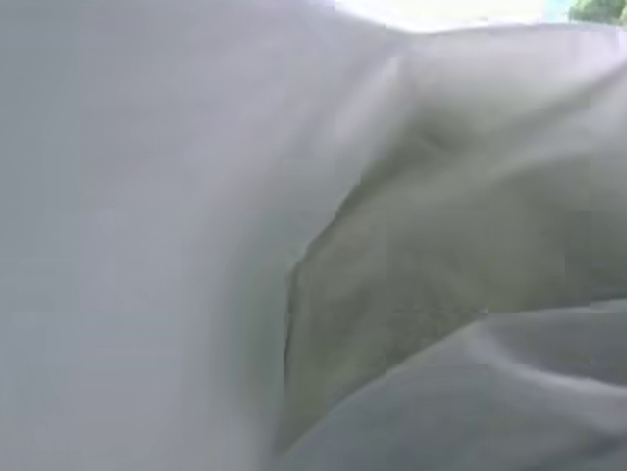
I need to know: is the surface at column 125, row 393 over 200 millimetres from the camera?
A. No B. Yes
A
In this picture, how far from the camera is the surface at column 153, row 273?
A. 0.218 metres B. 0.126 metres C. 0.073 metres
B
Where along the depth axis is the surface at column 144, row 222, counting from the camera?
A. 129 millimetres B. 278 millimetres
A
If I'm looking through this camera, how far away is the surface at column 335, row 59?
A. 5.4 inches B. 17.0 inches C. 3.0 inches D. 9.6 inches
A
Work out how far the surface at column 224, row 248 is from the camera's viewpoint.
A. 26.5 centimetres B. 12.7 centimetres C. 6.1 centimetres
B
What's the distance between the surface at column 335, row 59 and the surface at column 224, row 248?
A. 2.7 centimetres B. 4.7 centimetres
B
